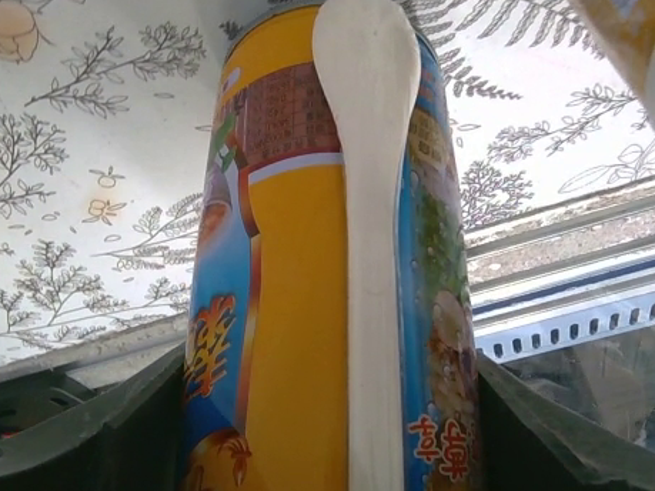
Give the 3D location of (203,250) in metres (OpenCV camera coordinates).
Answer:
(-0.028, 0.001, 0.126)

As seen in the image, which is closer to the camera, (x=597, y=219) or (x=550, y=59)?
(x=550, y=59)

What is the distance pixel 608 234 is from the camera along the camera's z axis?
250mm

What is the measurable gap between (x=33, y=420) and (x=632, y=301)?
34.3 centimetres

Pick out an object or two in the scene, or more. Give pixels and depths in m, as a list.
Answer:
- tall yellow-and-blue can [307, 364]: 0.096 m

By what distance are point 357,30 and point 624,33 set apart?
5.6 centimetres

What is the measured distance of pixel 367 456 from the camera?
0.086 m

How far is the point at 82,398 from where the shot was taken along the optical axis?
0.312m

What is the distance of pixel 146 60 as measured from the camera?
167mm

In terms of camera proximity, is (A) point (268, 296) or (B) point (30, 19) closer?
(A) point (268, 296)

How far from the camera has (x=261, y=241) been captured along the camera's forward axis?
0.112 m

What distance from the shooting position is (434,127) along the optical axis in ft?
0.442

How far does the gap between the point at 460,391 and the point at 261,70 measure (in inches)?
3.53

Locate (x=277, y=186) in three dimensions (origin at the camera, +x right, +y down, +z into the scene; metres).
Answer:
(-0.010, -0.012, 0.117)

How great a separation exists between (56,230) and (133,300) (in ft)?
0.169

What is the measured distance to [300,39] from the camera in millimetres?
139

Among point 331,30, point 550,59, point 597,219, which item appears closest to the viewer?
point 331,30

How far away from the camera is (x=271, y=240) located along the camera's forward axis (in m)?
0.111
